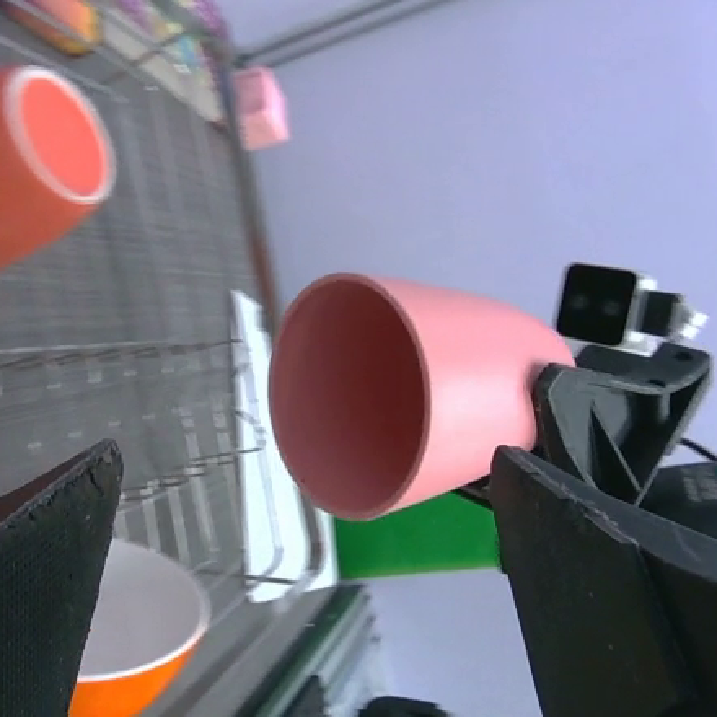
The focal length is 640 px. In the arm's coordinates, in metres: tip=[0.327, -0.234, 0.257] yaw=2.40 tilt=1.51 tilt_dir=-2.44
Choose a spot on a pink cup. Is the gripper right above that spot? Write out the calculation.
Pink cup: pixel (401, 380)
Going straight down, the gripper lands: left of the image
Gap right in the image ~ 0.086 m
Gap up in the image ~ 0.068 m
Image right, in the arm's axes = (cos(yaw), sin(yaw)) = (cos(2.40), sin(2.40)) = (-0.737, 0.675)
Image up, in the arm's axes = (-sin(yaw), cos(yaw)) = (-0.675, -0.737)
Move = gap right * image right + gap up * image up = 0.086 * (-0.737, 0.675) + 0.068 * (-0.675, -0.737) = (-0.109, 0.008) m
Target = tip + move = (0.327, -0.234) + (-0.109, 0.008) = (0.218, -0.226) m
Length of the move = sqrt((-0.109)**2 + 0.008**2) = 0.109 m
Lined up (within 0.02 m)? 0.109 >= 0.02, so no
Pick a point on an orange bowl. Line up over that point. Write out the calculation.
Orange bowl: pixel (152, 615)
Going straight down, the gripper lands: left of the image
Gap right in the image ~ 0.129 m
Gap up in the image ~ -0.002 m
Image right, in the arm's axes = (cos(yaw), sin(yaw)) = (cos(2.40), sin(2.40)) = (-0.737, 0.675)
Image up, in the arm's axes = (-sin(yaw), cos(yaw)) = (-0.675, -0.737)
Move = gap right * image right + gap up * image up = 0.129 * (-0.737, 0.675) + (-0.002) * (-0.675, -0.737) = (-0.094, 0.089) m
Target = tip + move = (0.327, -0.234) + (-0.094, 0.089) = (0.233, -0.145) m
Length of the move = sqrt((-0.094)**2 + 0.089**2) = 0.129 m
Lined up to begin with (within 0.02 m)? 0.129 >= 0.02, so no
